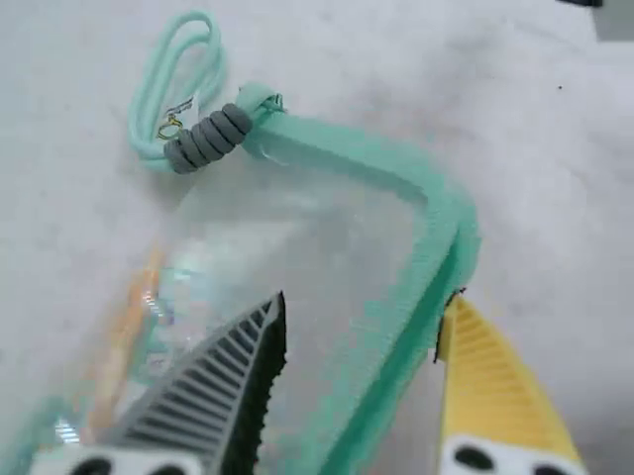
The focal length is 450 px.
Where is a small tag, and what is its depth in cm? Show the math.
Pixel: (181, 116)
Edge pixels: (156, 133), (198, 105)
Apparent size = sqrt((198 - 156)^2 + (133 - 105)^2) = 50 px
True size ≈ 2.5 cm
Distance = focal length * true size / apparent size = 450 * 2.5 / 50 = 22.5 cm
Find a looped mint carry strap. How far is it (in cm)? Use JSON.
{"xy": [212, 69], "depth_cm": 22.7}
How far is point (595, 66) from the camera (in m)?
0.218
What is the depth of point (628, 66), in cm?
21.7
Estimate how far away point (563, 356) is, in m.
0.196
